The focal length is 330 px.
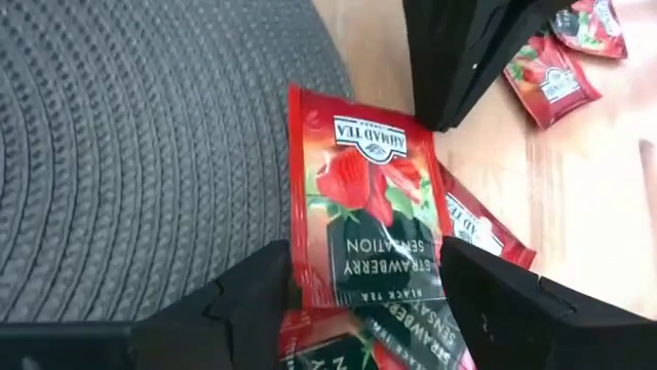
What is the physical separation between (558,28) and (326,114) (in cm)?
17.4

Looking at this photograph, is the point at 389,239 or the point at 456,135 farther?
the point at 456,135

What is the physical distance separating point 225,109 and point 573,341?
11.5 cm

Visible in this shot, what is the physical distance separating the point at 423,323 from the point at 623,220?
0.151 metres

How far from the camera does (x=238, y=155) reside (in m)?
0.117

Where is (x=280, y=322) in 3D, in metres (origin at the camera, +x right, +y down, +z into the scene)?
(-0.014, 0.038, 0.094)

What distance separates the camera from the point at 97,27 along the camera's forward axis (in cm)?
11.1

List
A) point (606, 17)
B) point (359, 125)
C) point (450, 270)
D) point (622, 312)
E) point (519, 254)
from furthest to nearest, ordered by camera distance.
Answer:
point (606, 17) > point (519, 254) > point (359, 125) > point (450, 270) > point (622, 312)

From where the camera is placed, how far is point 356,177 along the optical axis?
118 millimetres

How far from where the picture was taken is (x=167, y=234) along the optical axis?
0.102m

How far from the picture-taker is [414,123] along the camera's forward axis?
0.457ft

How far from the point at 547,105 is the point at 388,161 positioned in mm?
113

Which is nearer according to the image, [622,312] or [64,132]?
[622,312]

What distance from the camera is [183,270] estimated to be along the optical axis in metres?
0.101

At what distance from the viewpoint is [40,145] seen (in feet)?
0.317

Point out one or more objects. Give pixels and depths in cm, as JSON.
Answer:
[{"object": "red strawberry tea sachet", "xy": [361, 210], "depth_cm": 11.4}]

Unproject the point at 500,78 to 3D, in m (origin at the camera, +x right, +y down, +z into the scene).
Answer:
(0.090, -0.059, 0.176)

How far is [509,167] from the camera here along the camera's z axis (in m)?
0.162
